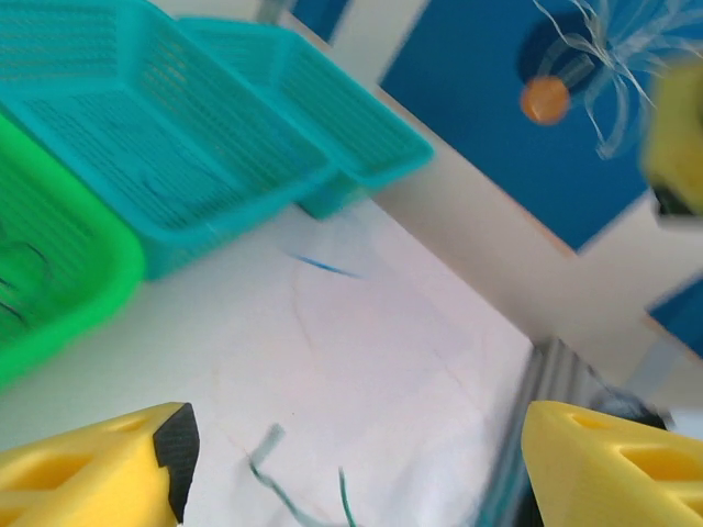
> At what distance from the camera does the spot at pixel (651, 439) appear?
I'd estimate 7.2 centimetres.
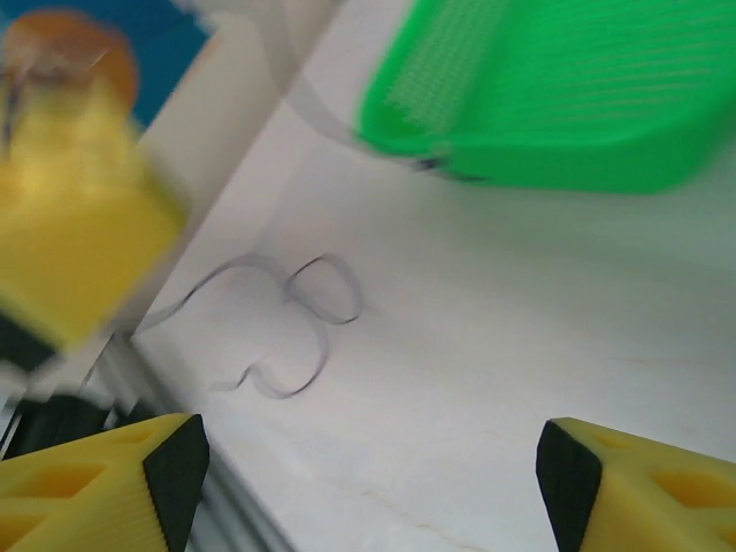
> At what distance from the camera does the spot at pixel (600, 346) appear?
I'd estimate 26.2 centimetres.
